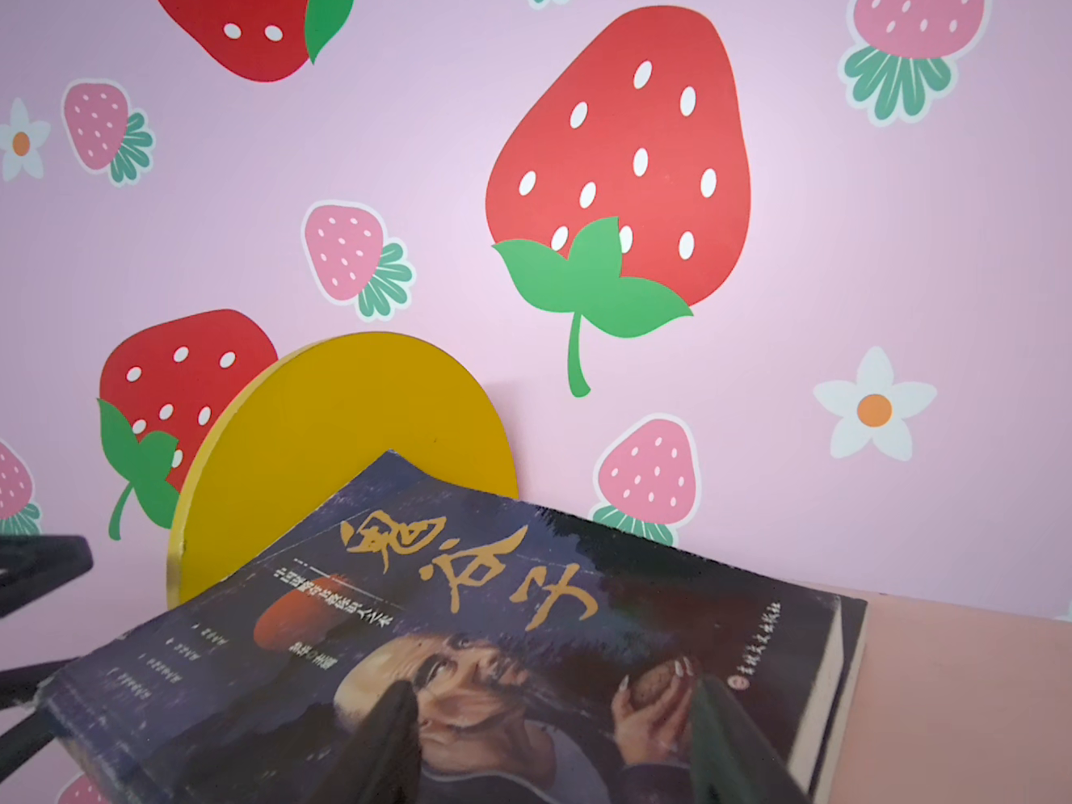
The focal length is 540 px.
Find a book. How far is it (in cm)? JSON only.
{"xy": [550, 626], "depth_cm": 20.4}
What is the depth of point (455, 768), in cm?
13.7
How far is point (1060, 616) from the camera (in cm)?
31.2
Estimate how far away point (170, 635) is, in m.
0.19
